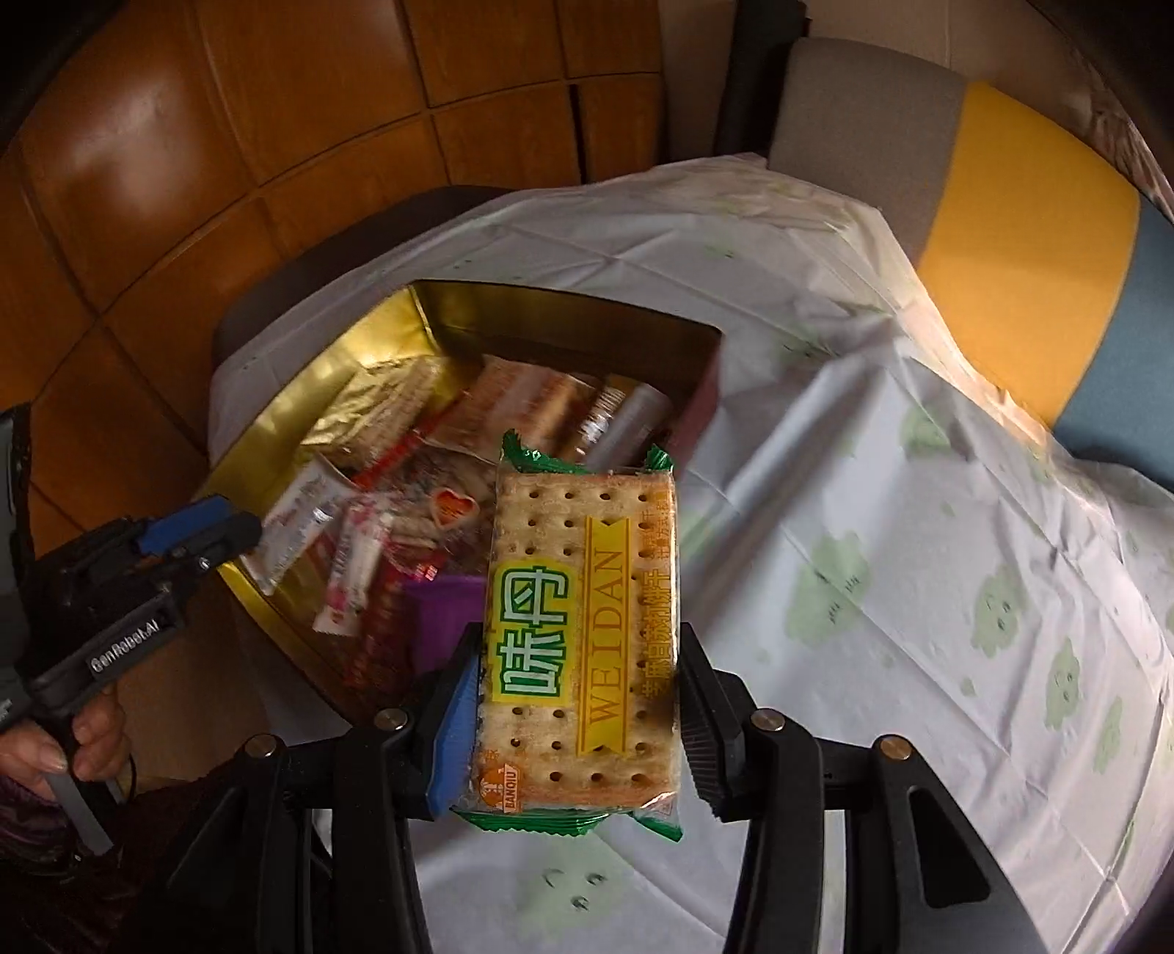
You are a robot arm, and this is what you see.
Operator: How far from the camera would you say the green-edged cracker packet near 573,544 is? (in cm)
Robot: Approx. 11.1 centimeters.
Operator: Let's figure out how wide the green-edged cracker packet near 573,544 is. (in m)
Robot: Approx. 0.046 meters.
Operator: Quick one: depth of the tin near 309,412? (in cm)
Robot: Approx. 30.7 centimeters.
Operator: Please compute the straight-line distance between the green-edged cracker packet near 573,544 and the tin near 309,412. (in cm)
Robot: Approx. 30.1 centimeters.
